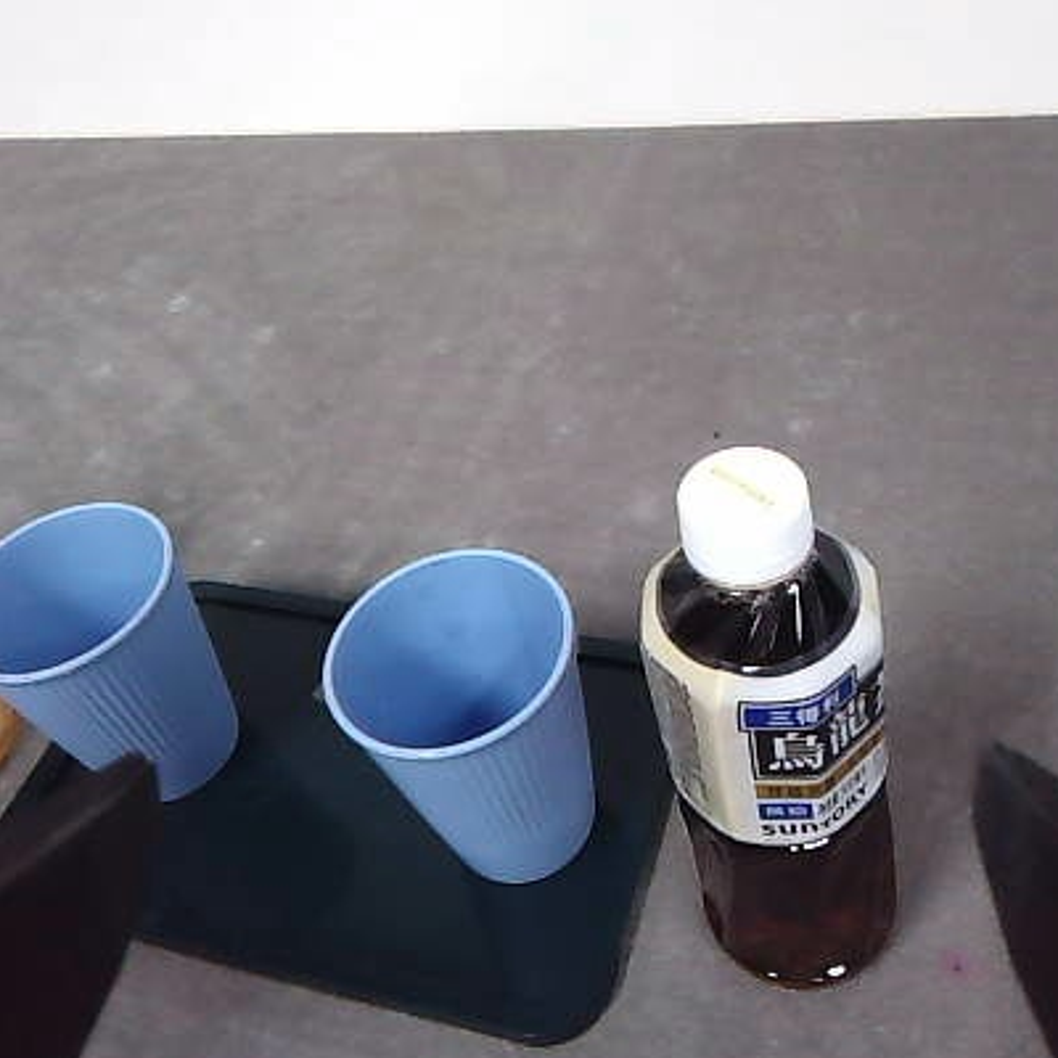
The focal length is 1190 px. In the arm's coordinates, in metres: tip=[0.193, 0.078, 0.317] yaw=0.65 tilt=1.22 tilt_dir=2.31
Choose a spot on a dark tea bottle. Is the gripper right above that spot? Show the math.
Dark tea bottle: at (760, 622)
Where the gripper would land: below the picture
Offset right in the picture: about 0.019 m
Offset up in the picture: about 0.117 m
Picture right, in the arm's axes = (cos(yaw), sin(yaw)) = (cos(0.65), sin(0.65)) = (0.796, 0.605)
Picture up, in the arm's axes = (-sin(yaw), cos(yaw)) = (-0.605, 0.796)
Move = offset right * picture right + offset up * picture up = 0.019 * (0.796, 0.605) + 0.117 * (-0.605, 0.796) = (-0.056, 0.105) m
Goal = tip + move = (0.193, 0.078) + (-0.056, 0.105) = (0.137, 0.183) m
Distance to move = sqrt((-0.056)^2 + 0.105^2) = 0.119 m
Lined up (within 0.02 m)? 0.119 >= 0.02, so no
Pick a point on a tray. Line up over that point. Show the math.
Tray: at (294, 868)
Where the gripper would land: below the picture
Offset right in the picture: about -0.173 m
Offset up in the picture: about 0.173 m
Picture right, in the arm's axes = (cos(yaw), sin(yaw)) = (cos(0.65), sin(0.65)) = (0.796, 0.605)
Picture up, in the arm's axes = (-sin(yaw), cos(yaw)) = (-0.605, 0.796)
Move = offset right * picture right + offset up * picture up = -0.173 * (0.796, 0.605) + 0.173 * (-0.605, 0.796) = (-0.242, 0.033) m
Goal = tip + move = (0.193, 0.078) + (-0.242, 0.033) = (-0.049, 0.111) m
Distance to move = sqrt((-0.242)^2 + 0.033^2) = 0.244 m
Lined up before the move (within 0.02 m)? 0.244 >= 0.02, so no
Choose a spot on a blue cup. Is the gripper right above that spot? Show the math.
Blue cup: at (72, 617)
Where the gripper would land: below the picture
Offset right in the picture: about -0.249 m
Offset up in the picture: about 0.249 m
Picture right, in the arm's axes = (cos(yaw), sin(yaw)) = (cos(0.65), sin(0.65)) = (0.796, 0.605)
Picture up, in the arm's axes = (-sin(yaw), cos(yaw)) = (-0.605, 0.796)
Move = offset right * picture right + offset up * picture up = -0.249 * (0.796, 0.605) + 0.249 * (-0.605, 0.796) = (-0.349, 0.048) m
Goal = tip + move = (0.193, 0.078) + (-0.349, 0.048) = (-0.156, 0.126) m
Distance to move = sqrt((-0.349)^2 + 0.048^2) = 0.352 m
Lined up (within 0.02 m)? 0.352 >= 0.02, so no
